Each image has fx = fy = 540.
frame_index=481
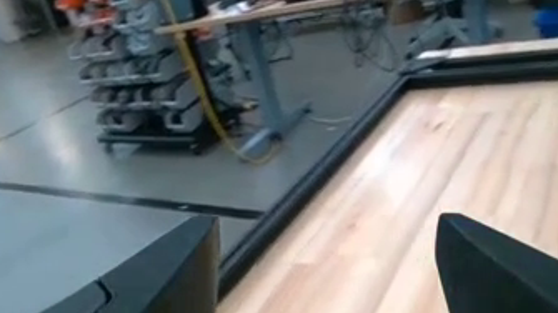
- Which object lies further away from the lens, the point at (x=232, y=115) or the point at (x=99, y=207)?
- Looks like the point at (x=232, y=115).
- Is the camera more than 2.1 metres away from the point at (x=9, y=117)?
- yes
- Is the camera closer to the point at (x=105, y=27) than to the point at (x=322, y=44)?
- yes
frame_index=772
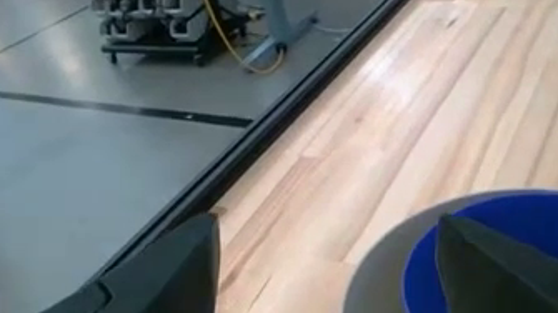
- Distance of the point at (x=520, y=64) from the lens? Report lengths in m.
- 0.51 metres, roughly.
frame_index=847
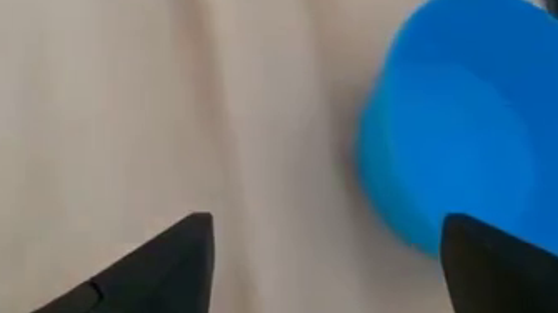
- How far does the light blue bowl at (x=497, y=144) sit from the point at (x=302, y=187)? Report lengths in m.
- 0.10 metres or so.
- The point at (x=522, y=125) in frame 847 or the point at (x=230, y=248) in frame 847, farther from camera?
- The more distant is the point at (x=522, y=125) in frame 847.
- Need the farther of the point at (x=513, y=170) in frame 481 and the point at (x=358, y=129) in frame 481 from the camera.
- It would be the point at (x=358, y=129) in frame 481.
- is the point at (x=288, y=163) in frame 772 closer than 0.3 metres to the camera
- no
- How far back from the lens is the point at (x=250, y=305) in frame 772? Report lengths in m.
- About 0.34 metres.
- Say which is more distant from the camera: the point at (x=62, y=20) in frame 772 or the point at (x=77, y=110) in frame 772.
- Probably the point at (x=62, y=20) in frame 772.
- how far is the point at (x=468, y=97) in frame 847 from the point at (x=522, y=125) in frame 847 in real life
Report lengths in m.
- Just about 0.03 metres.
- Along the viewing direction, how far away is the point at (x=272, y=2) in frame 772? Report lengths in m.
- Its depth is about 3.07 metres.
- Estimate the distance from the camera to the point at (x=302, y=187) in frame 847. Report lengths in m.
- Around 0.22 metres.
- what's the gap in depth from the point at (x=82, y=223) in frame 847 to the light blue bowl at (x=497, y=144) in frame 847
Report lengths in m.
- It's 0.07 metres deeper.
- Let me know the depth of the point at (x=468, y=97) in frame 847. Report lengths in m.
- Somewhere near 0.25 metres.
